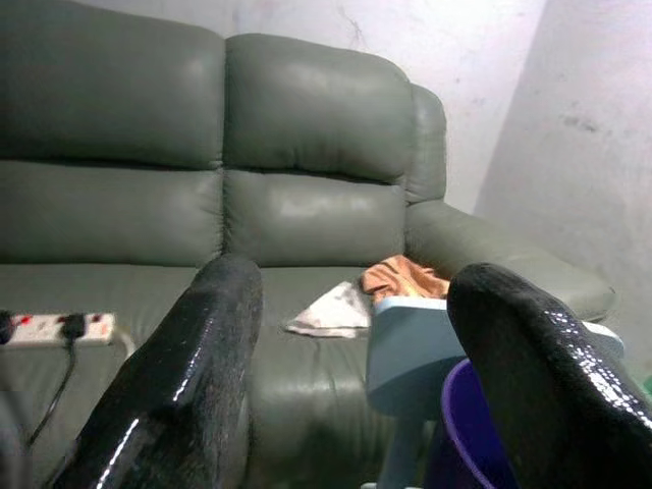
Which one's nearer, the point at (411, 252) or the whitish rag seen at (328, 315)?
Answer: The whitish rag seen at (328, 315)
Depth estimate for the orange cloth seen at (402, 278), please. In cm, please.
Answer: 97.7 cm
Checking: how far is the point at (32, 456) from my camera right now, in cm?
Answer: 52.9 cm
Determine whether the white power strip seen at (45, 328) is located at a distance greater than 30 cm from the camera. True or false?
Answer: True
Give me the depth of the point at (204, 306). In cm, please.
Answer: 7.3 cm
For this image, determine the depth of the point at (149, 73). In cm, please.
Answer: 89.7 cm
